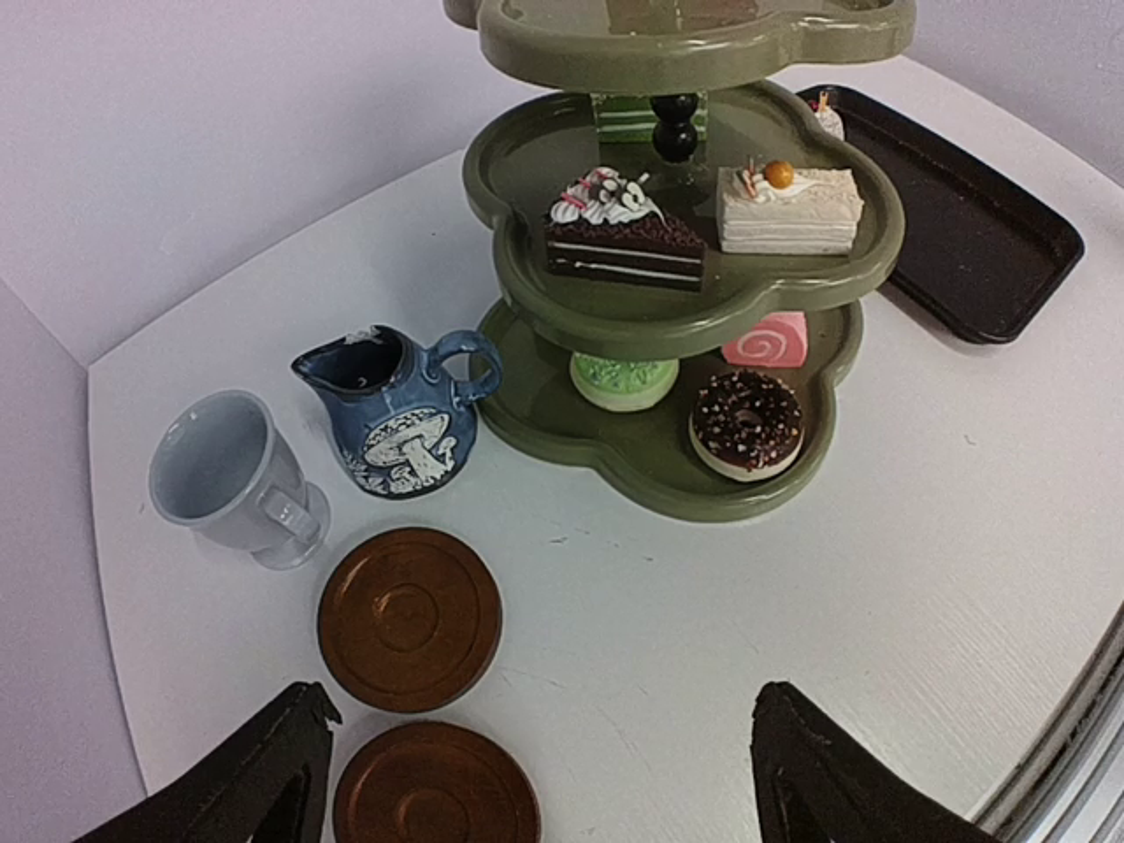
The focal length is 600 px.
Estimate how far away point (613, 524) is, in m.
0.340
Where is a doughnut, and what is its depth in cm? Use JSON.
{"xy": [747, 420], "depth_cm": 33.0}
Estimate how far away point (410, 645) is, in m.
0.307
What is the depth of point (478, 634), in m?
0.308
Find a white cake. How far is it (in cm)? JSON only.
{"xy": [810, 218], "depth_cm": 23.8}
